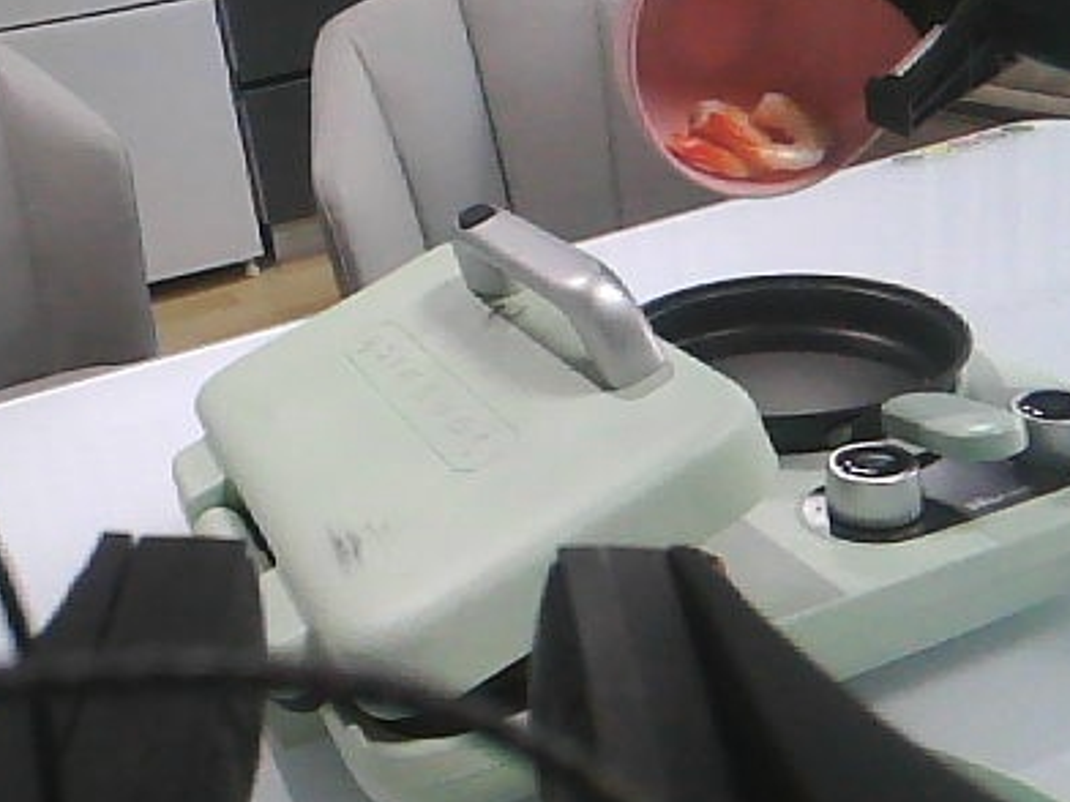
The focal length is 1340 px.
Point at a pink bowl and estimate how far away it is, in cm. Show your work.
Location: (732, 9)
Edges: (618, 47), (896, 10)
Apparent size = √((896 − 618)² + (47 − 10)²) = 280 px
Actual size ≈ 11.2 cm
Distance = focal length × actual size / apparent size = 1340 × 11.2 / 280 = 53.6 cm
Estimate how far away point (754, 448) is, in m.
0.438
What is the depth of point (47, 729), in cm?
7.9
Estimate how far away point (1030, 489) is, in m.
0.505
